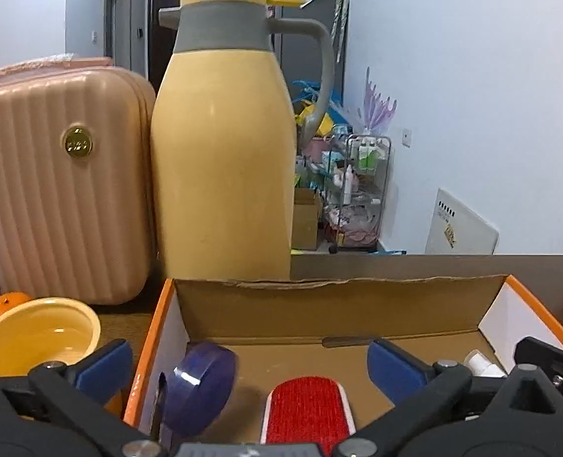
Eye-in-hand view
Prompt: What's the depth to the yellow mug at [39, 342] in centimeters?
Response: 23.0 cm, roughly.

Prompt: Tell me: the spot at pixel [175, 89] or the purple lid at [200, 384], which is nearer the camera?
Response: The purple lid at [200, 384], by the look of it.

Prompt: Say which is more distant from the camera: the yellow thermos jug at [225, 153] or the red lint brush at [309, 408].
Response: Probably the yellow thermos jug.

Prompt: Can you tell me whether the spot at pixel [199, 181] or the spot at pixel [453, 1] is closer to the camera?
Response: Going with the spot at pixel [199, 181].

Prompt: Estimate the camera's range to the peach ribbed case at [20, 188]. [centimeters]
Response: Estimated at 27.1 cm.

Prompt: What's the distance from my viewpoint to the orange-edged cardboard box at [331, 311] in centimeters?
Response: The camera is 31.6 cm from the orange-edged cardboard box at [331, 311].

